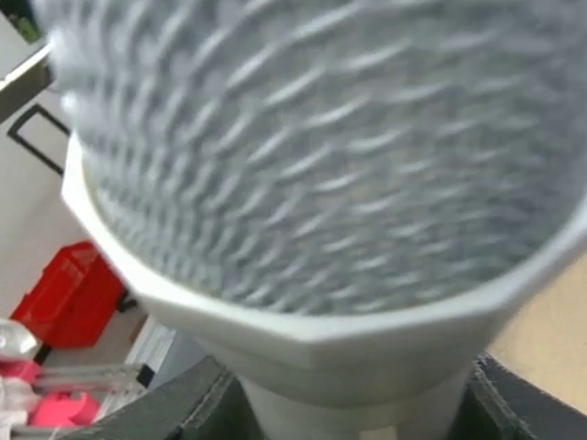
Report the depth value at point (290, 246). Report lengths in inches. 2.3 in.
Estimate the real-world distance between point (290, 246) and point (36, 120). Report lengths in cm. 283.0 cm.
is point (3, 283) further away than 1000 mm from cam Yes.
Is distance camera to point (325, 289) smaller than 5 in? Yes.
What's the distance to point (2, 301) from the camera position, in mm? 2677 mm.
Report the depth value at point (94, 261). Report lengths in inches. 108.0 in.
